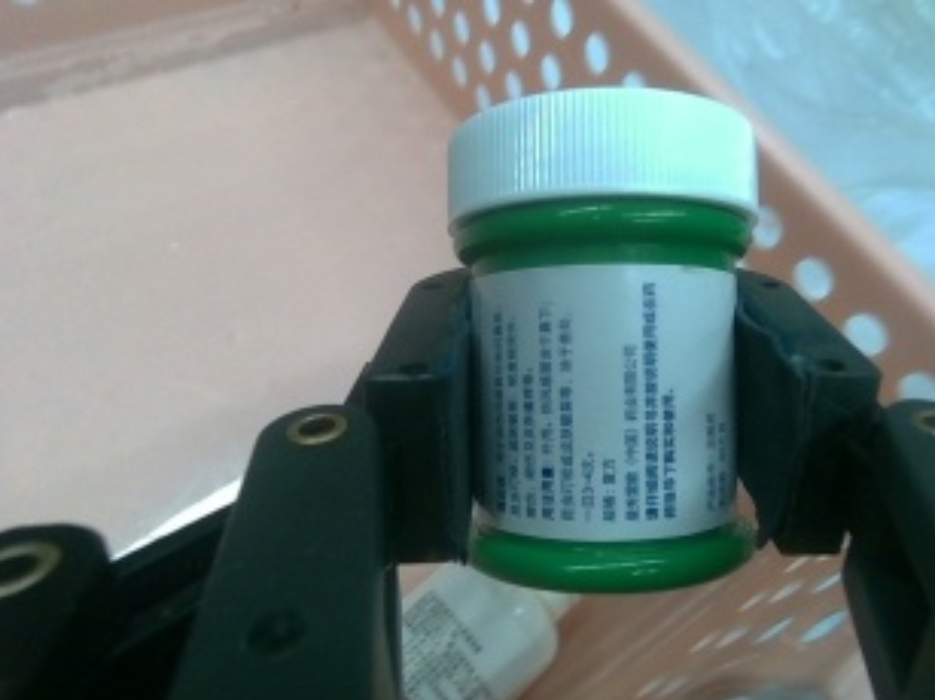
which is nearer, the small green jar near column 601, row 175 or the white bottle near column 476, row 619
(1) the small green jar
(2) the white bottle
1
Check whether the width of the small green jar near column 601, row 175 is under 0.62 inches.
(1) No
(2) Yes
1
